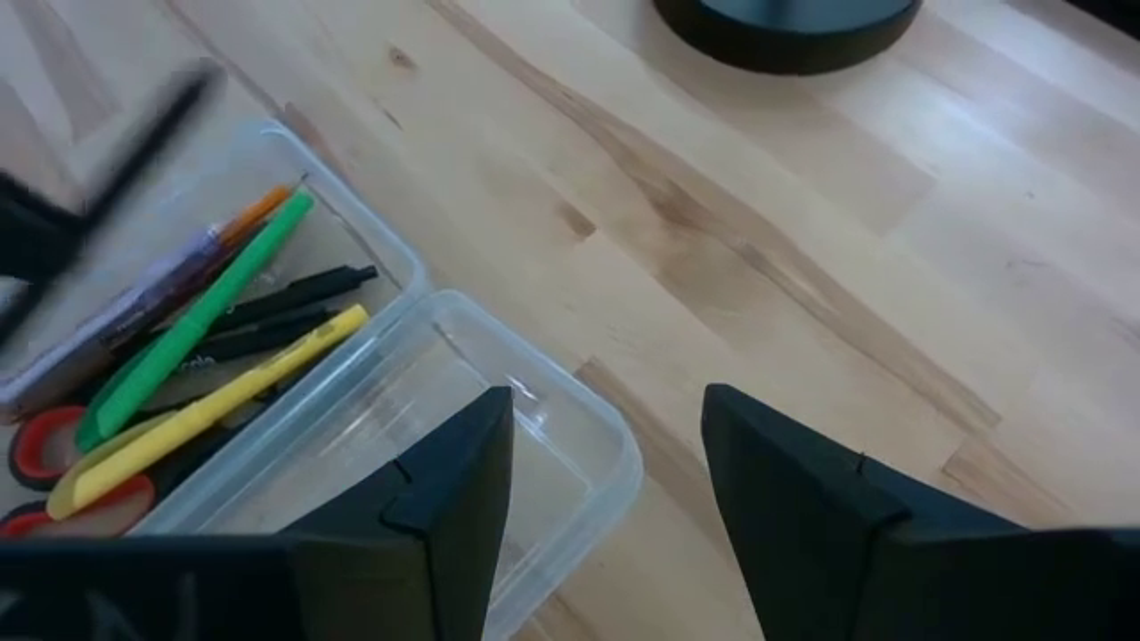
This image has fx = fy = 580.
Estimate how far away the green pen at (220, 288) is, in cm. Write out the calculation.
Real size ~ 14.0 cm
Endpoints: (78, 446), (306, 194)
Apparent size = sqrt((306 - 78)**2 + (446 - 194)**2) = 340 px
Depth = focal length * real size / apparent size = 580 * 14.0 / 340 = 23.9 cm
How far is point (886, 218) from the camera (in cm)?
26.6
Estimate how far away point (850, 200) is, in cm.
27.1
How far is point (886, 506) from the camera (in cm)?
6.3
